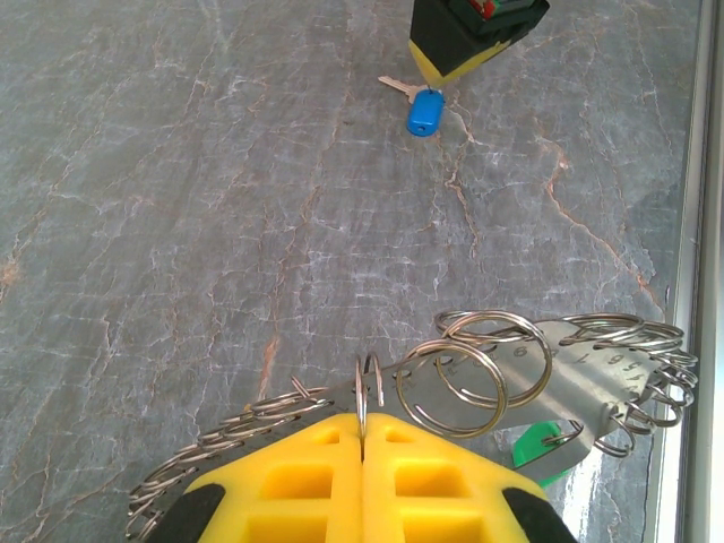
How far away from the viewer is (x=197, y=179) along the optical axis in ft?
0.989

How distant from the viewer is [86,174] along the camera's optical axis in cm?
30.4

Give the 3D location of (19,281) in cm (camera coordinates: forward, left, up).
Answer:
(26.0, 19.9, -0.5)

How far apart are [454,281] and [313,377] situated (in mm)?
97

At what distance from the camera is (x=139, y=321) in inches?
9.67

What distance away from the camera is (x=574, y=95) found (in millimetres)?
346

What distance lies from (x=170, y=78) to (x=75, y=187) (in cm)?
12.4

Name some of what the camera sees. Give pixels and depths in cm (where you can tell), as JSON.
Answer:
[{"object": "green tag", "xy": [537, 447]}, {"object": "blue-tagged key", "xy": [424, 111], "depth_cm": 31.7}, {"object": "keyring", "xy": [577, 390]}]

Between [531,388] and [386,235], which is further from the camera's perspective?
[386,235]

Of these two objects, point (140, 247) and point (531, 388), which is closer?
point (531, 388)

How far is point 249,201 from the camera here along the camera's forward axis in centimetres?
29.1

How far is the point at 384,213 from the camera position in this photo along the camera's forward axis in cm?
28.5

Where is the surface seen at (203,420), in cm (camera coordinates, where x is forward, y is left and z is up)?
(21.7, 7.5, -7.3)

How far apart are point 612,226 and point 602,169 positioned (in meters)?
0.051

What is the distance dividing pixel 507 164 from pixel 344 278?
0.144 m

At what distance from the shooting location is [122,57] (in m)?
0.376

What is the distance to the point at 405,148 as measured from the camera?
31.6cm
